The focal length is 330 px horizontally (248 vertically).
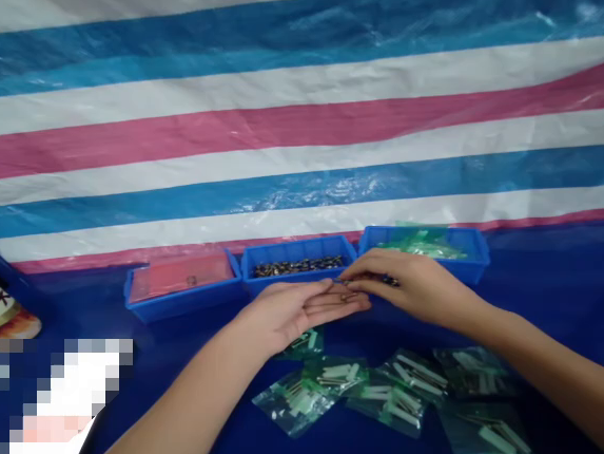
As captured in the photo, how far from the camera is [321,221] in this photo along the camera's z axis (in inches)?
21.85

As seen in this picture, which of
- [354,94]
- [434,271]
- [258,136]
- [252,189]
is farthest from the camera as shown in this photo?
[252,189]

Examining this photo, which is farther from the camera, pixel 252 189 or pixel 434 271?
pixel 252 189

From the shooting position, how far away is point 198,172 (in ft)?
1.711

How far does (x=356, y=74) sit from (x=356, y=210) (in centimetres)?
24.3

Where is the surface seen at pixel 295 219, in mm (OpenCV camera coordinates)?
(-12, -16, 559)

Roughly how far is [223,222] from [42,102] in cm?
31.5

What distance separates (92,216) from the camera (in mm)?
524

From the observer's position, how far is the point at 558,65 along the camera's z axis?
0.424 metres

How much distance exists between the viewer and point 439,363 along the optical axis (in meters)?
0.312

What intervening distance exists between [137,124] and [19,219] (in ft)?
0.927

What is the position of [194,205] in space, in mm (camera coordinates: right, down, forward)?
(-182, -47, 553)

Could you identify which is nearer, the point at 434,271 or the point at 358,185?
the point at 434,271

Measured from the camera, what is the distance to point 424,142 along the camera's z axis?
1.703 feet

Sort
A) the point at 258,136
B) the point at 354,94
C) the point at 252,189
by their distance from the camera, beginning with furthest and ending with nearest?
the point at 252,189
the point at 258,136
the point at 354,94

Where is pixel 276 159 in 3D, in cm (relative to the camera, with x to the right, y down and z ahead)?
(-4.1, -13.6, 53.0)

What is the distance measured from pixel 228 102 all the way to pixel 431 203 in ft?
1.189

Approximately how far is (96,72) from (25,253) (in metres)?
0.394

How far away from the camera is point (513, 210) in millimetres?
550

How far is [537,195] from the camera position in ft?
1.753

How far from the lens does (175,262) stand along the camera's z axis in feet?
1.444

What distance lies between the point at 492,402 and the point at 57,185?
0.628 meters
